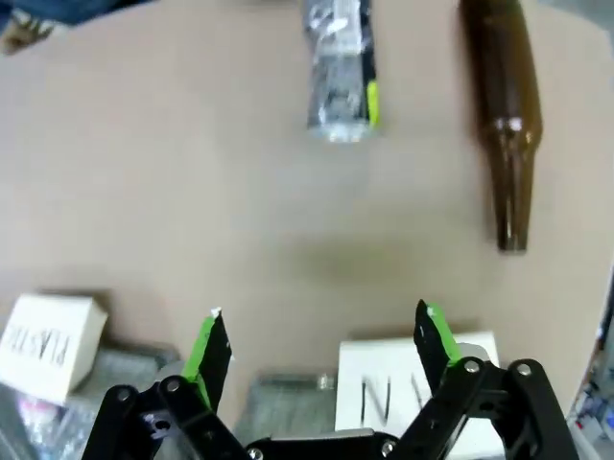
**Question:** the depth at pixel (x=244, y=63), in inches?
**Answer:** About 9.1 inches

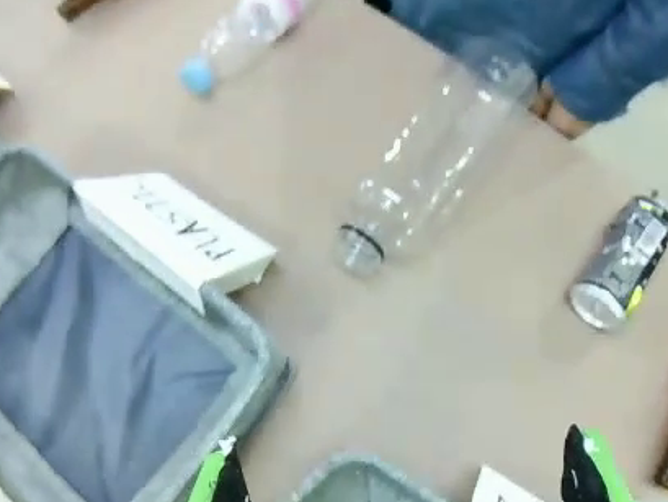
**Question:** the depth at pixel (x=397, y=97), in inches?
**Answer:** About 19.7 inches

